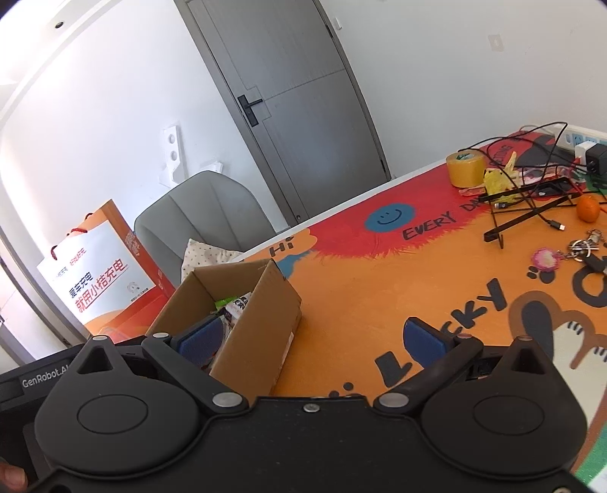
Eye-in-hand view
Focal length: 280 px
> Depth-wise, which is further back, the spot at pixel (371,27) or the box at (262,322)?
spot at pixel (371,27)
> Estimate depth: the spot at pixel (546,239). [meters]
0.287
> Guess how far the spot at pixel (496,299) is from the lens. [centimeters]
26.8
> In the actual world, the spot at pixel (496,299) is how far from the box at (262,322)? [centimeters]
26.3
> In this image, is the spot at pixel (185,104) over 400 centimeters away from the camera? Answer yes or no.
No
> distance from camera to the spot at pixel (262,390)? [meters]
0.269
